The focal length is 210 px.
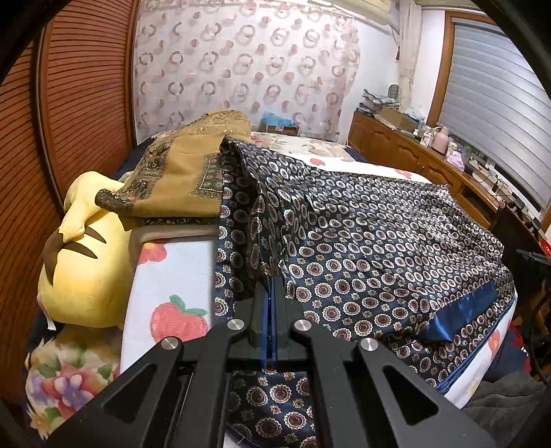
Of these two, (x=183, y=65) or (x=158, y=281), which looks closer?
(x=158, y=281)

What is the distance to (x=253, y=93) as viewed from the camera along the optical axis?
64.07 inches

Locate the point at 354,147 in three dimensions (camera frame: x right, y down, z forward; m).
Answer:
(0.882, -0.885, 1.982)

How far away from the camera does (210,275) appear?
176 mm

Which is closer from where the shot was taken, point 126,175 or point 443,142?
point 126,175

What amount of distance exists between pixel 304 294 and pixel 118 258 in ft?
1.128

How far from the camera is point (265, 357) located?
2.66 inches

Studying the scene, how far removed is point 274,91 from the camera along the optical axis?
5.406 feet

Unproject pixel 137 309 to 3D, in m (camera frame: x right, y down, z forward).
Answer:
(-0.105, 0.061, 0.137)

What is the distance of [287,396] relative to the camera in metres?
0.102

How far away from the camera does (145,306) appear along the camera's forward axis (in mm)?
141

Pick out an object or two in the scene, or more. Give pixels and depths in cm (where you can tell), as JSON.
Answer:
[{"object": "navy patterned garment", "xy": [362, 234]}, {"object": "white fruit-print board", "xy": [165, 276], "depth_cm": 16.6}, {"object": "folded tan cloth", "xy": [179, 172], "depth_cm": 23.3}, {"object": "yellow plush toy", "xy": [83, 248]}]

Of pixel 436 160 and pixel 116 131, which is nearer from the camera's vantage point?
pixel 116 131

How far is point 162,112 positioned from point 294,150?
53.19 inches

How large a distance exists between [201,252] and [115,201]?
0.359ft

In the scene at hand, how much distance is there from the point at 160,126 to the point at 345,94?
1.817m

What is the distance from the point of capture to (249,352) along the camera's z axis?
0.069 metres

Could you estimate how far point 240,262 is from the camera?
17.1cm
